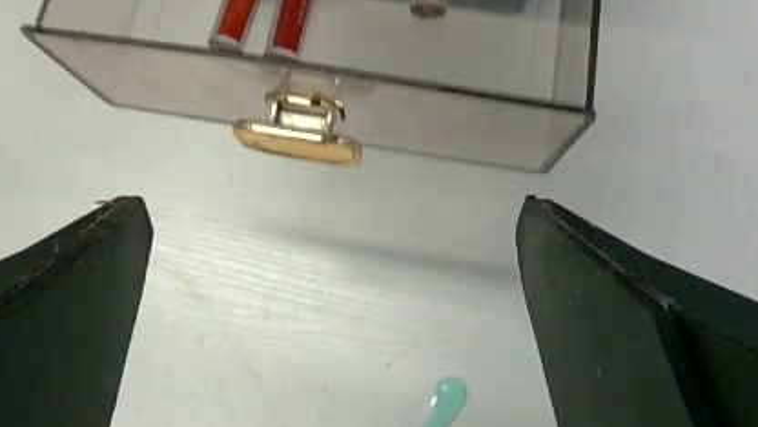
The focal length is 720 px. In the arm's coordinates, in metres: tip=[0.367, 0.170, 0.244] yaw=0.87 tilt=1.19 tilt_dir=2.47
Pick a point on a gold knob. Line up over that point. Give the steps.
Gold knob: pixel (301, 128)
Going straight down, the gripper lands at: (376, 305)
Offset right in the picture ≈ -0.013 m
Offset up in the picture ≈ 0.035 m
Picture right, in the arm's axes = (cos(yaw), sin(yaw)) = (cos(0.87), sin(0.87)) = (0.645, 0.764)
Picture up, in the arm's axes = (-sin(yaw), cos(yaw)) = (-0.764, 0.645)
Move = offset right × picture right + offset up × picture up = -0.013 × (0.645, 0.764) + 0.035 × (-0.764, 0.645) = (-0.035, 0.013) m
Goal = tip + move = (0.367, 0.170) + (-0.035, 0.013) = (0.332, 0.183) m
Length of the move = √((-0.035)² + 0.013²) = 0.037 m
Lined up before the move (within 0.02 m)? 0.037 ≥ 0.02, so no
